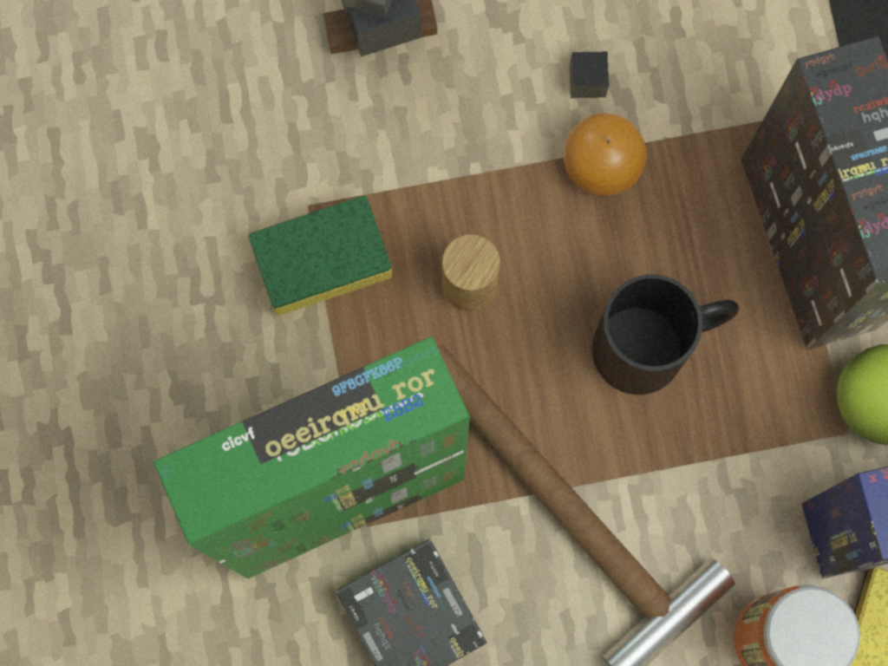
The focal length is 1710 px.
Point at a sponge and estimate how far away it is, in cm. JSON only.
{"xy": [321, 255], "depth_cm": 130.5}
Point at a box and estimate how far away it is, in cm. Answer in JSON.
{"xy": [321, 462], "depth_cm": 99.5}
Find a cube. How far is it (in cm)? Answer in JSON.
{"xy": [589, 75], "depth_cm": 134.0}
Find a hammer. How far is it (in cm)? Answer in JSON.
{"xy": [595, 535], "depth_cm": 126.7}
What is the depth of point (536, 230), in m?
1.342
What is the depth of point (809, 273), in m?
1.254
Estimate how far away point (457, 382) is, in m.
1.291
